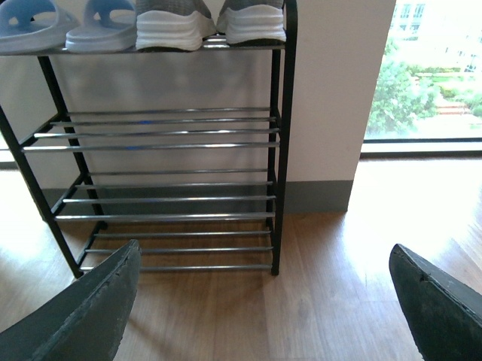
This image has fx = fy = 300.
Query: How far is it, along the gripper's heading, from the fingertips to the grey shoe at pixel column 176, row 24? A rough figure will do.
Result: 36 cm.
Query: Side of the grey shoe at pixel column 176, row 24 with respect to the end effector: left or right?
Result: Left.
